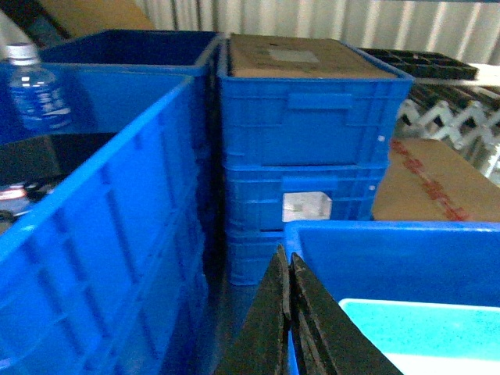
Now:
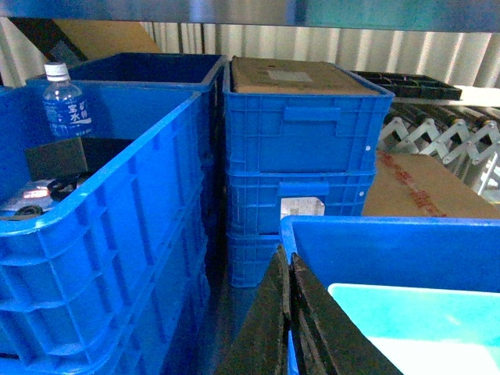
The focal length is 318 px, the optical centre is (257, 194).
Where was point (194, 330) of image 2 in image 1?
[192, 333]
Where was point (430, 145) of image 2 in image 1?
[441, 129]
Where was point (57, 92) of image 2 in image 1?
[25, 78]
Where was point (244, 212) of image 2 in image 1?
[244, 208]
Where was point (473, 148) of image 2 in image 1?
[488, 132]
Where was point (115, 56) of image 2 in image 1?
[100, 34]
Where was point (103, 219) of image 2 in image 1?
[67, 247]
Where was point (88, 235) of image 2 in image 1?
[43, 275]
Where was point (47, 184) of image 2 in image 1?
[21, 184]
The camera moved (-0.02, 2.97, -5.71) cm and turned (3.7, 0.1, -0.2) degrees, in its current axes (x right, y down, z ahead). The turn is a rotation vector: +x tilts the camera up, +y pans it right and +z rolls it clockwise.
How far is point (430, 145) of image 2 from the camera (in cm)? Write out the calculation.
In image 1: (441, 129)
Lens distortion: small
With the camera's turn undone = (441, 129) rotated by (-3.7, -0.1, 0.2) degrees = (438, 151)
Disparity in x = 438 - 430 = 8 px, too small to triangulate
Depth ≈ 111.3 cm
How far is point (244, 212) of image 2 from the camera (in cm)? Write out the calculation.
In image 1: (244, 208)
Lens distortion: small
With the camera's turn undone = (244, 208) rotated by (-3.7, -0.1, 0.2) degrees = (243, 229)
Disparity in y = 229 - 212 = 17 px
Pixels from centre = 229 - 194 = 35 px
Depth = (focal length · move down - pixels from centre · move ahead) / disparity = (318 · 2.97 - 35 · (-5.71)) / 17 = (944.46 - (-199.85)) / 17 = 1144.31 / 17 = 67.3 cm
